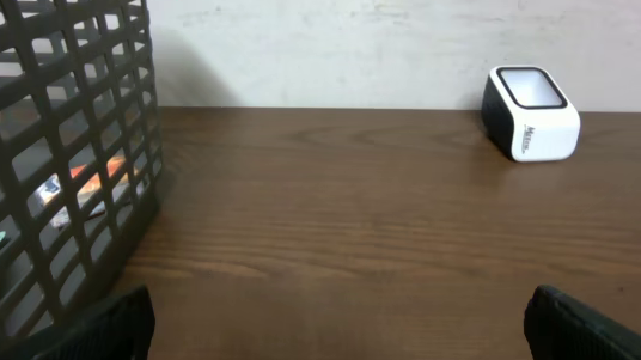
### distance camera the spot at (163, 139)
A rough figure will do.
0.52 metres

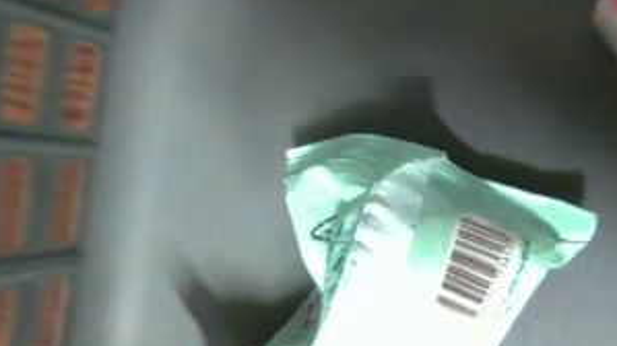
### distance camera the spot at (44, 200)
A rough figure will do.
0.19 metres

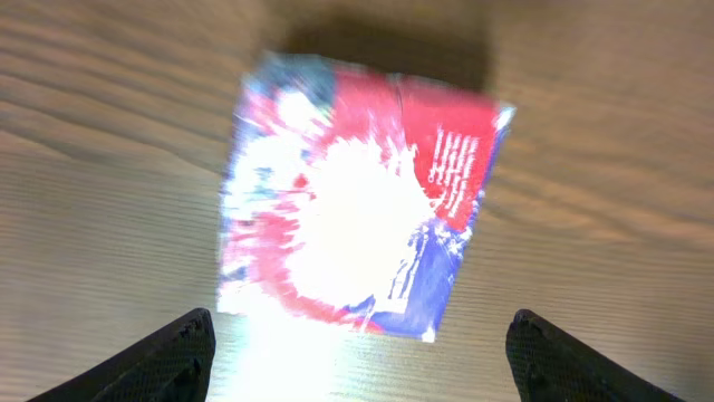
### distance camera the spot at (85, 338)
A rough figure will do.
0.25 metres

